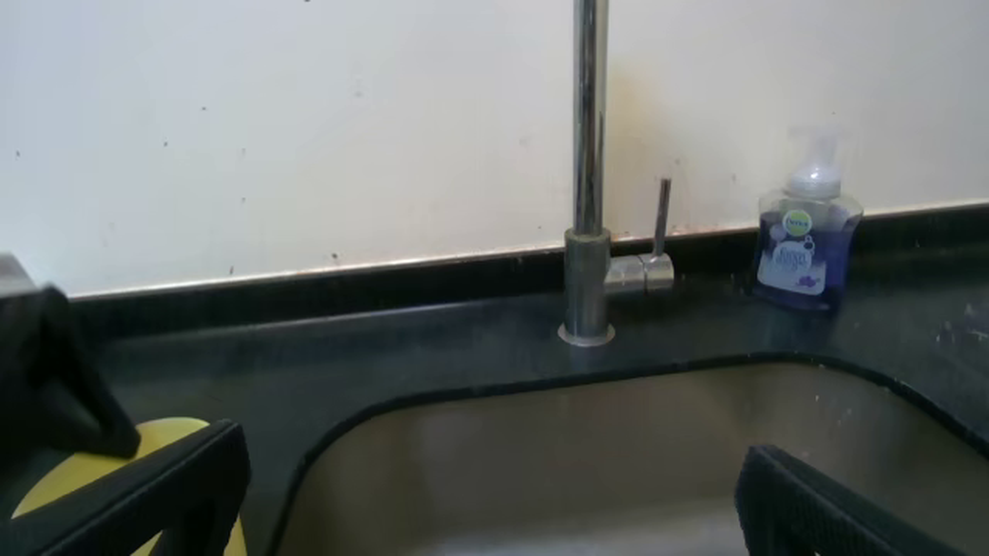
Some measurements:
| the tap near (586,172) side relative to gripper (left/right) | right |
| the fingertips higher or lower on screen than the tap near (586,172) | lower |
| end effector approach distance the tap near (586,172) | 14 inches |
